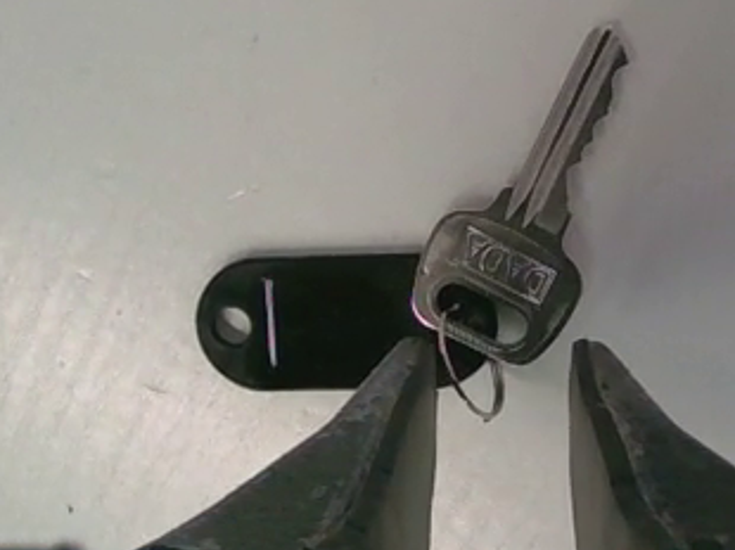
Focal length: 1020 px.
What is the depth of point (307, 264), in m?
0.162
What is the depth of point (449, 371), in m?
0.164
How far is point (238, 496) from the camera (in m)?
0.089
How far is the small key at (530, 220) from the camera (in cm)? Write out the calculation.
True size ≈ 5.2 cm
Endpoints: (464, 343), (625, 44)
Size in pixels = √((625 - 464)² + (343 - 44)²) = 340 px
Depth = focal length · true size / size in pixels = 1020 · 5.2 / 340 = 15.6 cm
